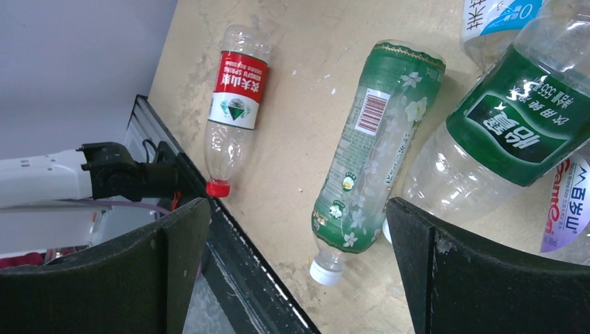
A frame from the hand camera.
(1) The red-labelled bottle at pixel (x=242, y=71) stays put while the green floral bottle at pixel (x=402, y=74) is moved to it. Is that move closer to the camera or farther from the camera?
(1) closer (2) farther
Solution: (2)
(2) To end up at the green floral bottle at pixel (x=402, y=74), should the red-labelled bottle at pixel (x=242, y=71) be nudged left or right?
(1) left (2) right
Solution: (2)
